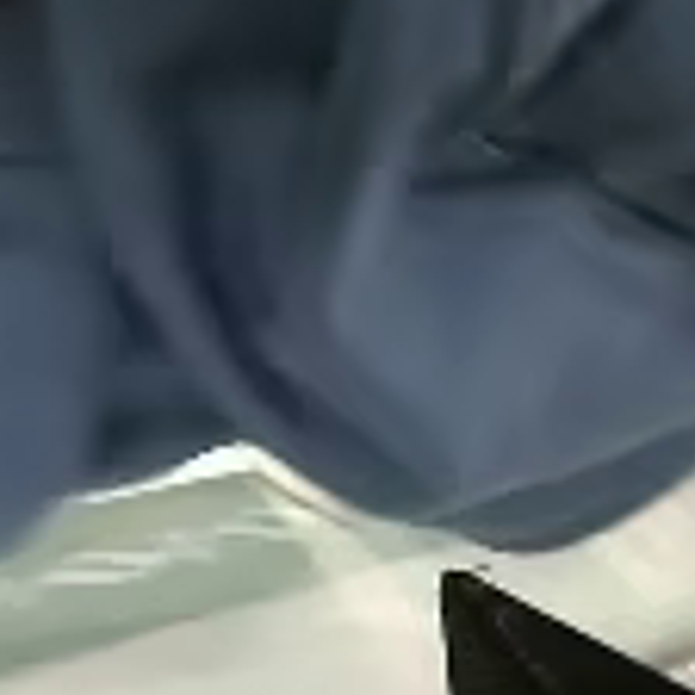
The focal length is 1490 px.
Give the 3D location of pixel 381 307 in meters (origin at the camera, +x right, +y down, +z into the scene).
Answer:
(0.006, -0.007, 0.279)

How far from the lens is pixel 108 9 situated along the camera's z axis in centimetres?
23.1

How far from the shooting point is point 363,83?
0.856ft

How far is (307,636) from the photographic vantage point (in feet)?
1.017

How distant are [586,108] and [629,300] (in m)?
0.044

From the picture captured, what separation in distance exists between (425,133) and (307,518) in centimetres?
7.9

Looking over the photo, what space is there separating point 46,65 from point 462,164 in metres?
0.088

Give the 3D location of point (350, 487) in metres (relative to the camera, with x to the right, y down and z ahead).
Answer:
(0.001, 0.028, 0.300)

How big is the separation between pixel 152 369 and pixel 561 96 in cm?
9.4

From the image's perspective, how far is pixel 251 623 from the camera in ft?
0.984

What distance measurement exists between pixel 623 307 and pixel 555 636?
210mm

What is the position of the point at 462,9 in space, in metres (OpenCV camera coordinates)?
(0.020, -0.059, 0.266)

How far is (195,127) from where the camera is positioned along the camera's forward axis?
247 mm

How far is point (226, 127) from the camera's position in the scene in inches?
9.86

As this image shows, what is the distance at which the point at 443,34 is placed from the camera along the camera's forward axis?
0.265m

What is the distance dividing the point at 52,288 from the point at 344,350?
0.193ft

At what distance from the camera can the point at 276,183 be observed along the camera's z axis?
0.261 metres

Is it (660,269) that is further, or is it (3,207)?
(660,269)

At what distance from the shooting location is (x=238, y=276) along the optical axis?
263 millimetres

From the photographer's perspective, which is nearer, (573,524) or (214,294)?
(214,294)
